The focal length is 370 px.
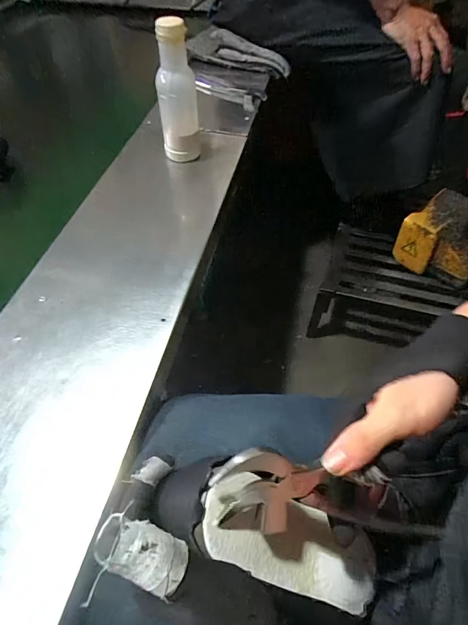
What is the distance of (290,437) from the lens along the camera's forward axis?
0.39m

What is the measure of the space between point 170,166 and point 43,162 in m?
0.23

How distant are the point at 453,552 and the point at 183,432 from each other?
27.4cm

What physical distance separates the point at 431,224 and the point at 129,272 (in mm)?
906

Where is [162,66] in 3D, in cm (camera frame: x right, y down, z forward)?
(-10.6, -36.2, 54.7)

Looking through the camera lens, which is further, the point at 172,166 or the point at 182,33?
the point at 172,166

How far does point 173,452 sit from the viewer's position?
381 mm

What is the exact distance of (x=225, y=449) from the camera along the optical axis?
384 millimetres

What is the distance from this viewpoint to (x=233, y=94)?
2.649ft

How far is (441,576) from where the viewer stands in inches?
13.29

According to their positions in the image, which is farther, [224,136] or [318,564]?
[224,136]

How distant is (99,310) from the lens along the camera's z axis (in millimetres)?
470

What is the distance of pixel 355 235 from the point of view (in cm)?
122.8

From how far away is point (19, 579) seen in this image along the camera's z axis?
12.13 inches

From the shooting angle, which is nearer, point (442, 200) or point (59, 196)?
point (59, 196)

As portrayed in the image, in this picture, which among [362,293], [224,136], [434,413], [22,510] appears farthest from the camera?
[362,293]

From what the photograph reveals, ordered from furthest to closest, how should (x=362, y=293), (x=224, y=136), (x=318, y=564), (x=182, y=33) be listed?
(x=362, y=293) → (x=224, y=136) → (x=182, y=33) → (x=318, y=564)

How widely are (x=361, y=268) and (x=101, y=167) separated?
31.44 inches

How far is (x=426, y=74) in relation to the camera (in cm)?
84.9

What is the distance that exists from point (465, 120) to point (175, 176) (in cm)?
101.2

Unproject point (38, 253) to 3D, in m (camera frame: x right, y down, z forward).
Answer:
(-0.404, -0.123, 0.765)

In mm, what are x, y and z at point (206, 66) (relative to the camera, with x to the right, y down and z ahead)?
(-68, -608, 916)

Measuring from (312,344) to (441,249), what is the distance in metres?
0.50
